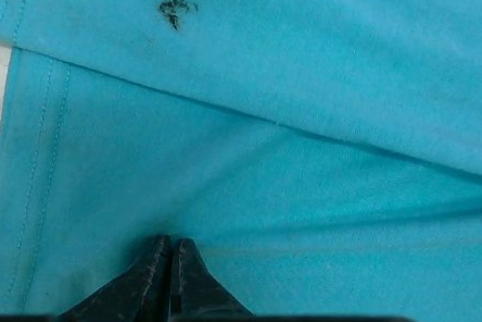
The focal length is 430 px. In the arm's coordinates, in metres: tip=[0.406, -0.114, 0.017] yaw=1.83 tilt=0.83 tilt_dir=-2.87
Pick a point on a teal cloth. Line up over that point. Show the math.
Teal cloth: at (309, 106)
Going straight down, the gripper lands at: (172, 246)
Error right in the picture ≈ 0.046 m
Error up in the picture ≈ 0.048 m
Picture right, in the arm's axes = (cos(yaw), sin(yaw)) = (cos(1.83), sin(1.83)) = (-0.256, 0.967)
Picture up, in the arm's axes = (-sin(yaw), cos(yaw)) = (-0.967, -0.256)
Move = error right × picture right + error up × picture up = 0.046 × (-0.256, 0.967) + 0.048 × (-0.967, -0.256) = (-0.058, 0.032) m
New position = tip + move = (0.406, -0.114) + (-0.058, 0.032) = (0.348, -0.082) m
Distance to move = √((-0.058)² + 0.032²) = 0.066 m
Lined up before the move (within 0.02 m)? 0.066 ≥ 0.02, so no
